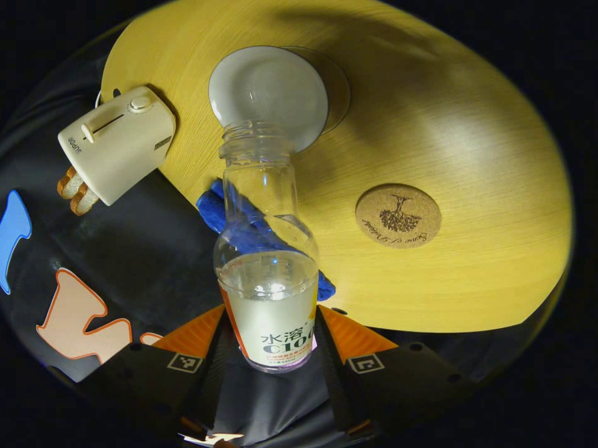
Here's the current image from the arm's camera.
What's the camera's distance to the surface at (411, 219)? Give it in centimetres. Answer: 18.3 centimetres.
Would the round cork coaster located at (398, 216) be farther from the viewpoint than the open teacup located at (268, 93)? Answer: Yes.
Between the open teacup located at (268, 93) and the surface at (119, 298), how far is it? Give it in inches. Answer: 18.3 inches.
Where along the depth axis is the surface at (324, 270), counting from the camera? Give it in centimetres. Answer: 36.8 centimetres.
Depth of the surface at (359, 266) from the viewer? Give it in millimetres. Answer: 303 millimetres.
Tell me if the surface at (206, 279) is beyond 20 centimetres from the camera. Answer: Yes.
